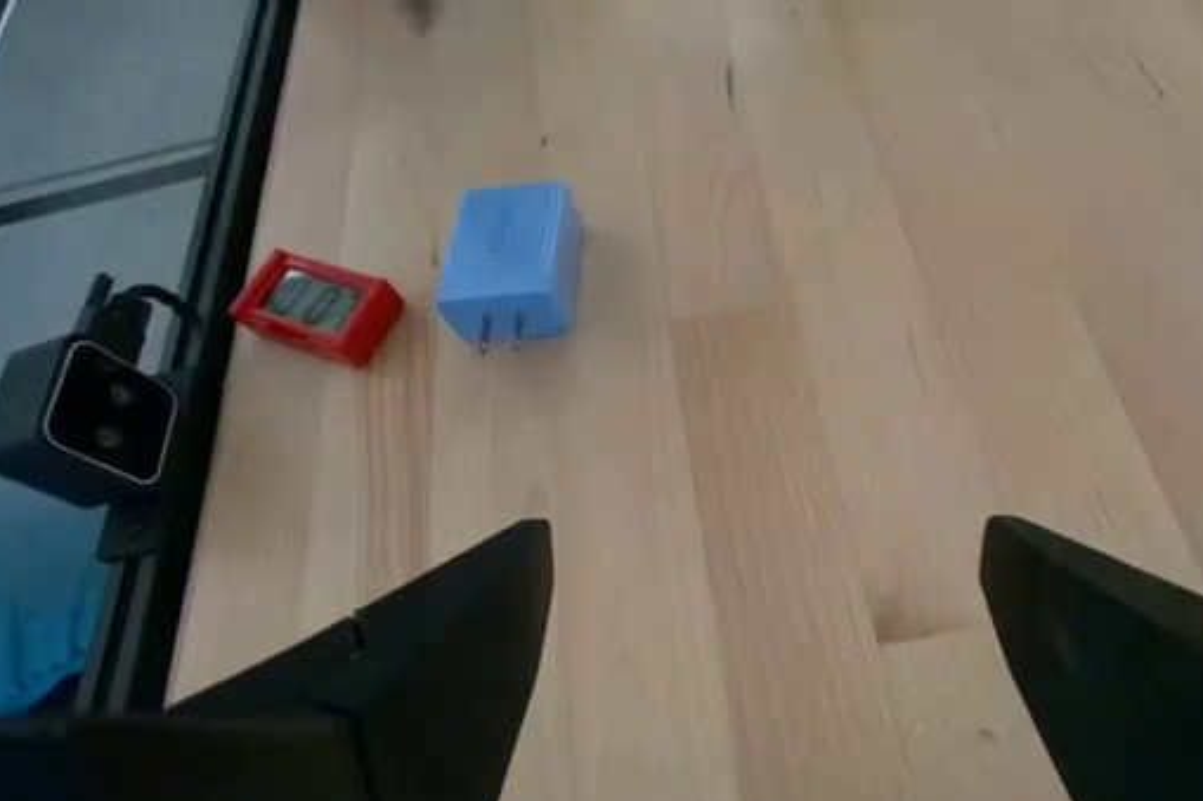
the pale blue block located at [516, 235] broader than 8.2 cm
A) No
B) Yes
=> A
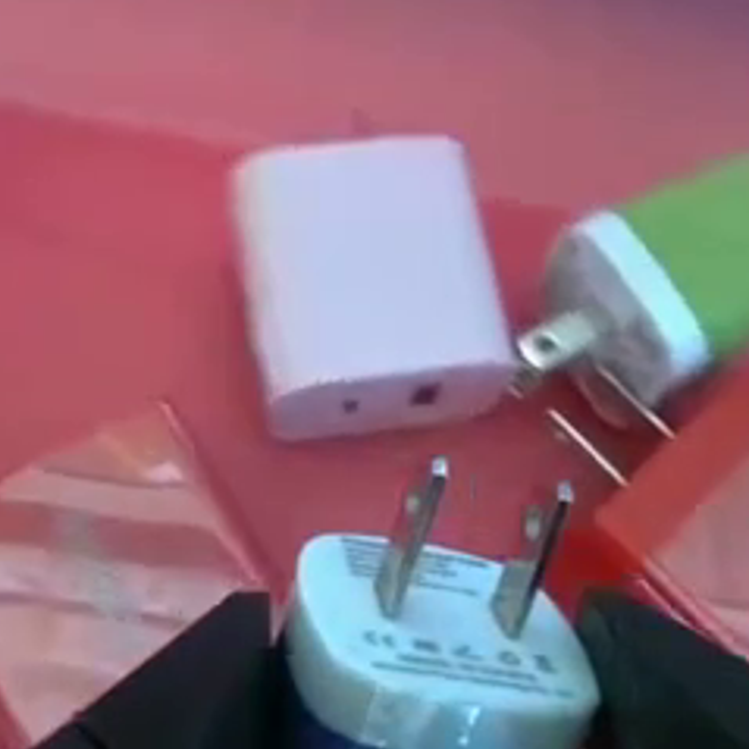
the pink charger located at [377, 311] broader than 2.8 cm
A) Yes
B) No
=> A
